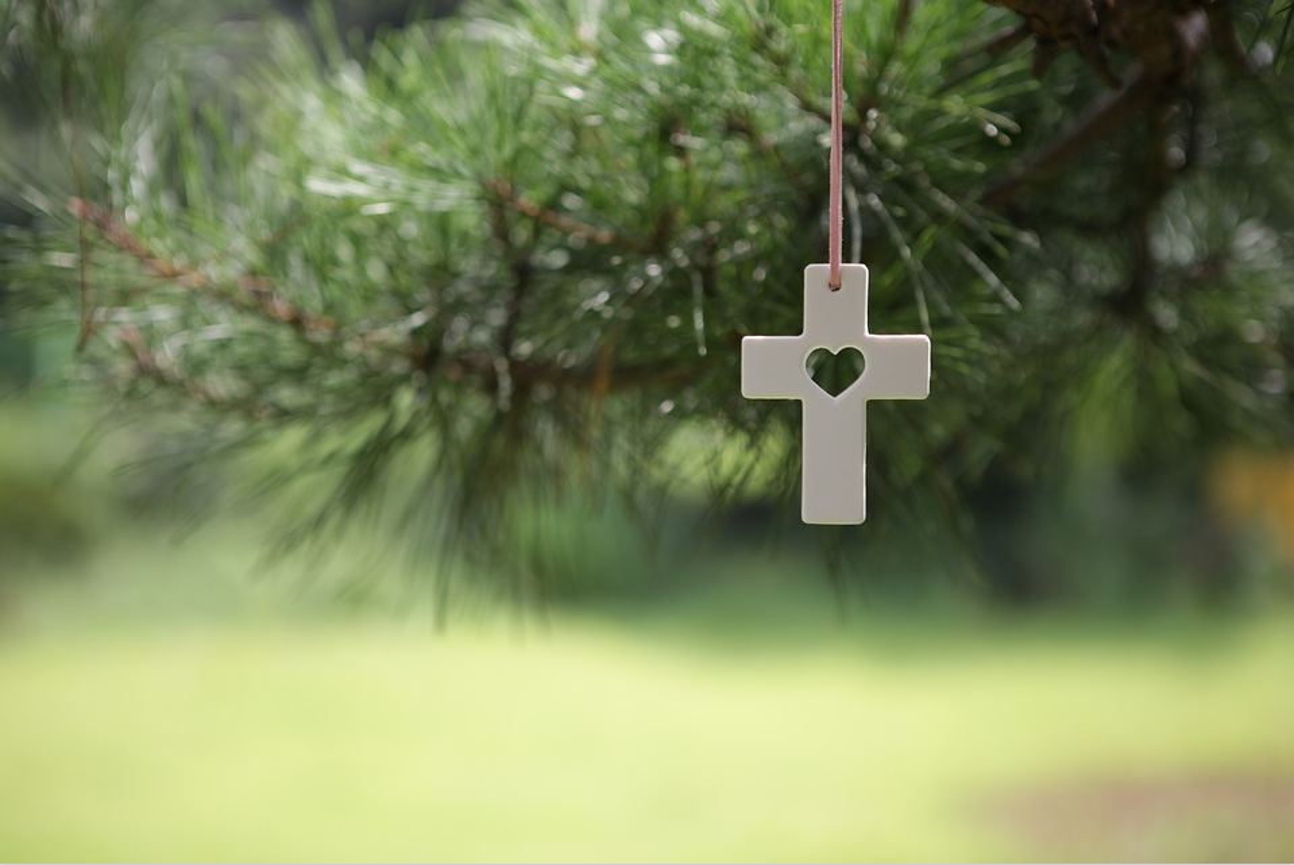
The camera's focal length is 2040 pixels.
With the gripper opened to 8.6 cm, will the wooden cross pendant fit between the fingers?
Yes.
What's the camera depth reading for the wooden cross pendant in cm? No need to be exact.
Approx. 59 cm.
